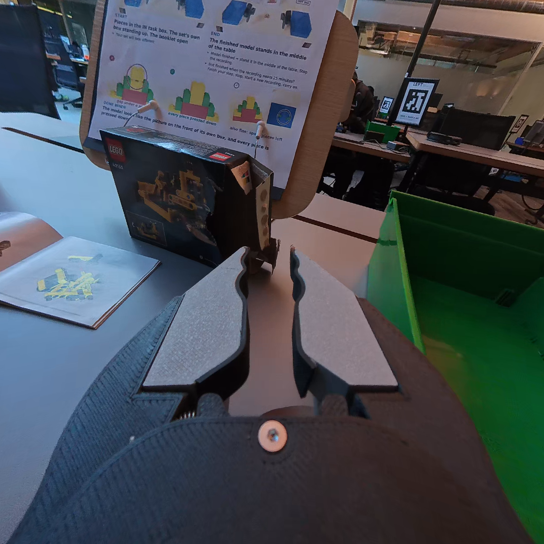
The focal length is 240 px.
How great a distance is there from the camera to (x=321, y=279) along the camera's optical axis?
10.5 centimetres

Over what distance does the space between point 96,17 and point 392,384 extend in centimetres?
50.6

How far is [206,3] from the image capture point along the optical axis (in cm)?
28.4

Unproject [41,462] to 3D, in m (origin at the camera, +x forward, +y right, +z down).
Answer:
(0.130, -0.126, 0.104)

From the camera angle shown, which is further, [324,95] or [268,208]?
[324,95]

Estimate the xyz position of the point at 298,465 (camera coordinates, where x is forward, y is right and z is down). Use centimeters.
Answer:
(4.6, 0.5, 3.7)

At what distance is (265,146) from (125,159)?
155 mm

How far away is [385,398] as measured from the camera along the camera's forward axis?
0.061 m

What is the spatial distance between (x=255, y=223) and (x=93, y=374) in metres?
0.173

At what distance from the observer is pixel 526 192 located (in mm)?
1414

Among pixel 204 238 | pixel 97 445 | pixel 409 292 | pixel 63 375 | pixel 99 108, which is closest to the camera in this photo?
pixel 97 445

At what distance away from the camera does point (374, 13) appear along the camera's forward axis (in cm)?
467.8

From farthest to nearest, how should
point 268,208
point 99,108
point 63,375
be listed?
1. point 99,108
2. point 268,208
3. point 63,375

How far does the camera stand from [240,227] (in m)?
0.235

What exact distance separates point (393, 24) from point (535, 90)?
10.280 feet

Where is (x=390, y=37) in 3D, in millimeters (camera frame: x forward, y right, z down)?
(4945, 2468, -4877)

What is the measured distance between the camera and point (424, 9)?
442.6 centimetres

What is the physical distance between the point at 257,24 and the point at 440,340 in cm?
41.0

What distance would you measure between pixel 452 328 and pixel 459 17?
726.0cm

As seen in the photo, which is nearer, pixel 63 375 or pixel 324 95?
pixel 63 375

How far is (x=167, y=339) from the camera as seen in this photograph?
0.076m

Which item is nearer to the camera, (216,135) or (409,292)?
(409,292)

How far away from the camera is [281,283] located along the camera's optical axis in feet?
0.930
